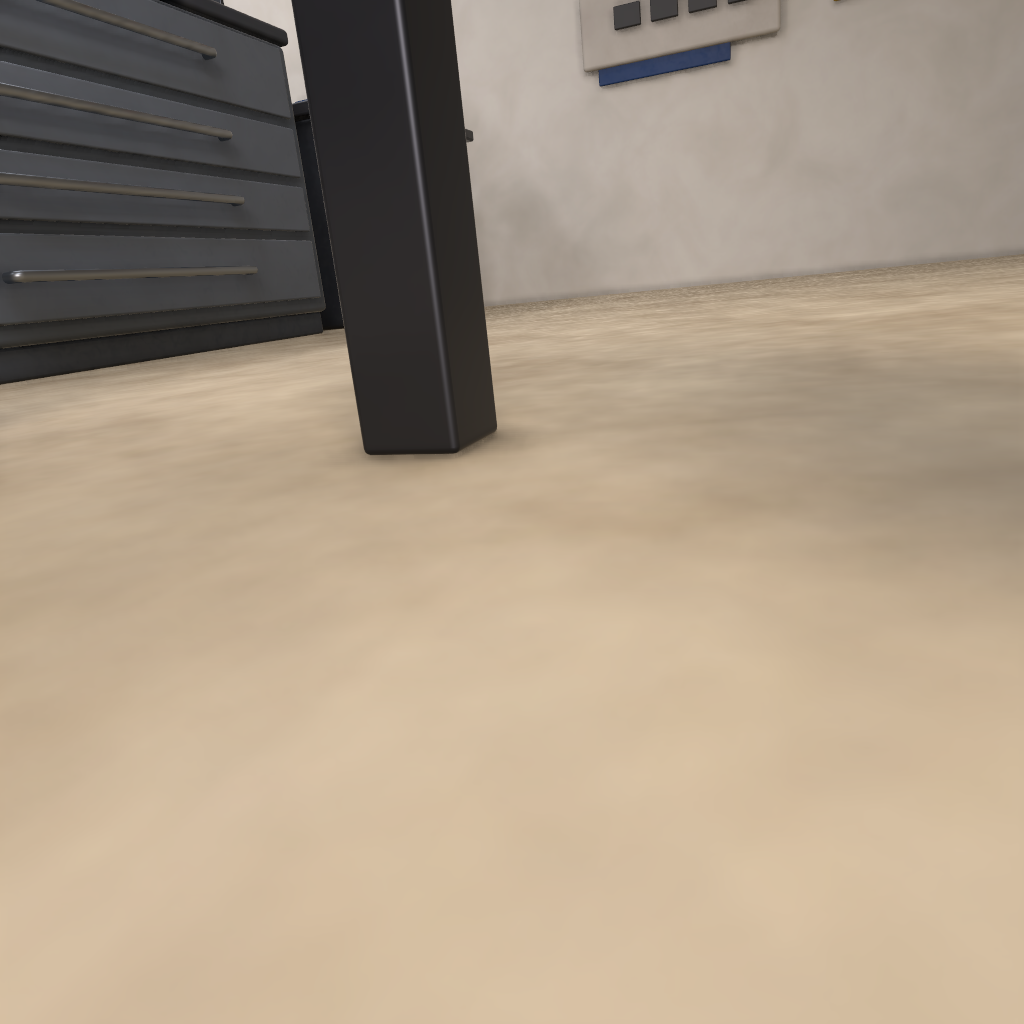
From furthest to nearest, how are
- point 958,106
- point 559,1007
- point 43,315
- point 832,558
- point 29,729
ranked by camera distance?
point 958,106 → point 43,315 → point 832,558 → point 29,729 → point 559,1007

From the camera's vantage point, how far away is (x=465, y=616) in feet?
0.773

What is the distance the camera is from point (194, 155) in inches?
87.65

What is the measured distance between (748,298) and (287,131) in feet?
5.550

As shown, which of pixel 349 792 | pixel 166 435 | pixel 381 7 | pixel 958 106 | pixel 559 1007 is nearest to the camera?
pixel 559 1007

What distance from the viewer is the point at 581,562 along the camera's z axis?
0.886 ft

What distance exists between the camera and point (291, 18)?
436.3 cm

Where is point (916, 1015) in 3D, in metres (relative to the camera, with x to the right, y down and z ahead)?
(0.053, 0.066, 0.099)

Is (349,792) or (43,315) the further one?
(43,315)

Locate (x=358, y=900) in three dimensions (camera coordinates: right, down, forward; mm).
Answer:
(-26, 66, 128)

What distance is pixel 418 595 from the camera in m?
0.256

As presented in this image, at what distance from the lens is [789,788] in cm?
14.4

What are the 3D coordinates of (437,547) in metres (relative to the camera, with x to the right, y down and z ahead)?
(-0.030, 0.014, 0.303)

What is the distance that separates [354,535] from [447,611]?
10.4 centimetres

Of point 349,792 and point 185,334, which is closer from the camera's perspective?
point 349,792

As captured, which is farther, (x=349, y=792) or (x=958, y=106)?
(x=958, y=106)

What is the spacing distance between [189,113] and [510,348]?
1.620m

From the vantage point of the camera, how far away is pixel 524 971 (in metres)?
0.112

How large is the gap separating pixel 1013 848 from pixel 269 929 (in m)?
0.123

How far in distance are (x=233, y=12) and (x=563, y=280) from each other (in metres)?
2.230

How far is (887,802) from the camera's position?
0.452 feet

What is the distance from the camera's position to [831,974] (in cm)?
10.6

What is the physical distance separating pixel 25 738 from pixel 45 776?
24mm
